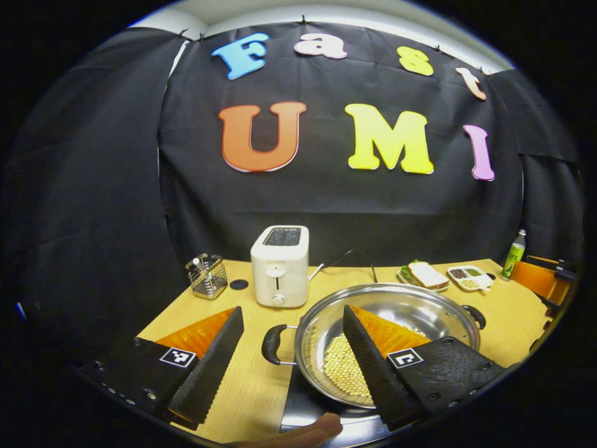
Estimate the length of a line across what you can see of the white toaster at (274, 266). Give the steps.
True size ~ 11.0 cm
Endpoints: (252, 266), (307, 266)
Apparent size = 307 - 252 = 55 px
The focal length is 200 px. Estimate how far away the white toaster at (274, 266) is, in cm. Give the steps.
Distance from the camera = focal length * true size / apparent size = 200 * 11.0 / 55 = 40.0 cm
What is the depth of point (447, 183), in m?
0.59
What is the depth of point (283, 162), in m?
0.62
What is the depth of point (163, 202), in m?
0.59
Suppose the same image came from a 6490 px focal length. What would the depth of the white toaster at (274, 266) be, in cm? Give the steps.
Distance from the camera = focal length * true size / apparent size = 6490 * 11.0 / 55 = 1298.0 cm
